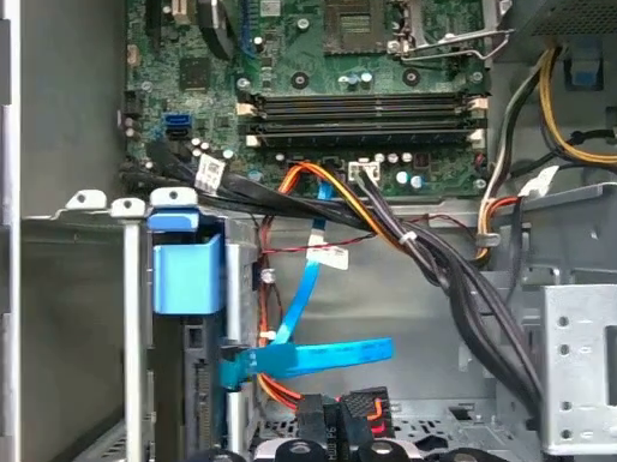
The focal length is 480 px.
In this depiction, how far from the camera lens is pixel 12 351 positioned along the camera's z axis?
169 mm

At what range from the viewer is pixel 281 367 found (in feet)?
0.764

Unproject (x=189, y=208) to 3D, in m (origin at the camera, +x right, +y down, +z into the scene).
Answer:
(-0.046, -0.009, 0.182)

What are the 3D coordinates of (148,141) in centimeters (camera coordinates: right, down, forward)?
(-10.9, -6.1, 32.4)

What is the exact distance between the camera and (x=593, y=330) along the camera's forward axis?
170 millimetres

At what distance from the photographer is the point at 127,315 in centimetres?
18.2

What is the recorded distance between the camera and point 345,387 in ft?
1.086

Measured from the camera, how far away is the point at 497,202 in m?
0.296

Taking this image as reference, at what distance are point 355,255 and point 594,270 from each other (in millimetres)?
165

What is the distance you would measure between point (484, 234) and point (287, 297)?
136 millimetres

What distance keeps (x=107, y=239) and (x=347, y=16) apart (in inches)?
8.53

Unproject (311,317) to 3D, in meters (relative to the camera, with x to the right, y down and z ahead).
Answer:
(0.002, 0.061, 0.336)

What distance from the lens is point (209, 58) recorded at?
323 millimetres

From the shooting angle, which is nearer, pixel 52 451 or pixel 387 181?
pixel 52 451

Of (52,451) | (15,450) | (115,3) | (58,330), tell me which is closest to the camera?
(15,450)

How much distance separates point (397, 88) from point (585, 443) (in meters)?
0.233

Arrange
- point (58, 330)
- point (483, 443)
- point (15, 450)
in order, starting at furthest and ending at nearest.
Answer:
point (483, 443) → point (58, 330) → point (15, 450)

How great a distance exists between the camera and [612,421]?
0.554 feet

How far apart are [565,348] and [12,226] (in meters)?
0.205

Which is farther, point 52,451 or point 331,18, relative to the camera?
point 331,18

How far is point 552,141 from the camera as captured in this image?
290 mm

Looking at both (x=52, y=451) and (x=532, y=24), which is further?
(x=532, y=24)

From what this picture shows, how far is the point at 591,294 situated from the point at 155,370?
0.164 m
